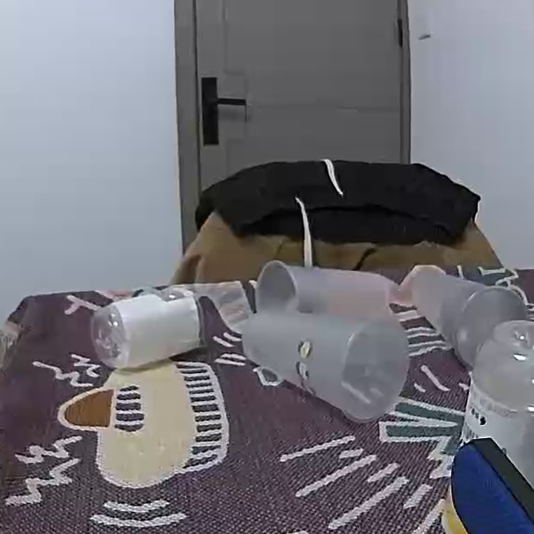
1. Which half of the photo would a careless crop have to discard to lose the part of the black garment at column 390, row 205, left or right?
Right.
2. To find the black garment at column 390, row 205 in a copy of this photo flipped top-to-bottom, should you look on the left or right?
Right.
